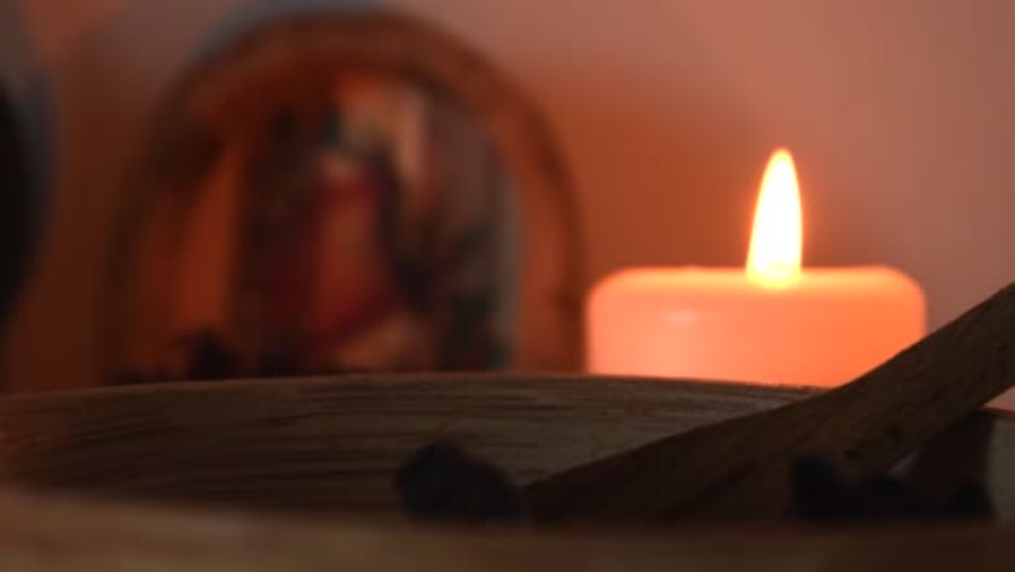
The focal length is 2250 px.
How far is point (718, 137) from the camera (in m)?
0.541
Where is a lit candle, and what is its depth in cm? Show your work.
Location: (757, 310)
Edges: (588, 323), (922, 297)
Apparent size = √((922 - 588)² + (323 - 297)²) = 335 px
True size ≈ 6.2 cm
Depth = focal length · true size / apparent size = 2250 · 6.2 / 335 = 41.6 cm
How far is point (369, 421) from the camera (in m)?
0.322
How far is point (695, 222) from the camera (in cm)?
54.6
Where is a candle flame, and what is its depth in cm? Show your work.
Location: (777, 226)
Edges: (773, 284), (784, 150)
Apparent size = √((784 - 773)² + (284 - 150)²) = 134 px
True size ≈ 2.7 cm
Depth = focal length · true size / apparent size = 2250 · 2.7 / 134 = 45.3 cm
